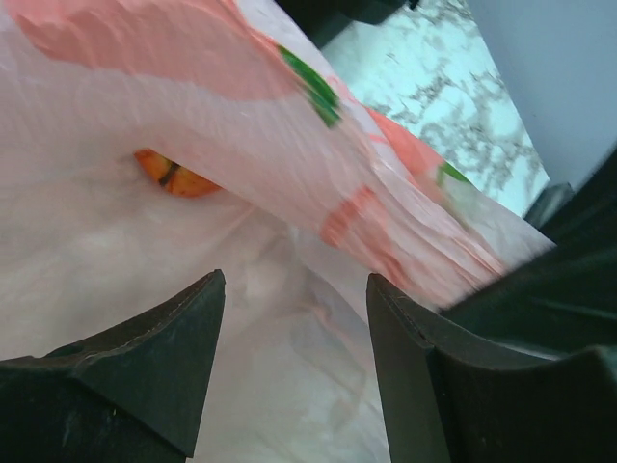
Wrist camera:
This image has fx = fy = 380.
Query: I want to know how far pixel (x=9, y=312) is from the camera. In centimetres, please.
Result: About 17.3 centimetres.
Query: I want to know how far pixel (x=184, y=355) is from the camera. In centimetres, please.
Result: About 10.4 centimetres.
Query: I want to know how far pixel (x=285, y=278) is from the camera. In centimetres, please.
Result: About 26.5 centimetres.
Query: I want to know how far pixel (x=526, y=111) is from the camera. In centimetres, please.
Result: About 58.5 centimetres.
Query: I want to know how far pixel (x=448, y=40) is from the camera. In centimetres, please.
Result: About 49.3 centimetres.
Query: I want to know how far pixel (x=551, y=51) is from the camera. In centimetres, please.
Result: About 53.3 centimetres.
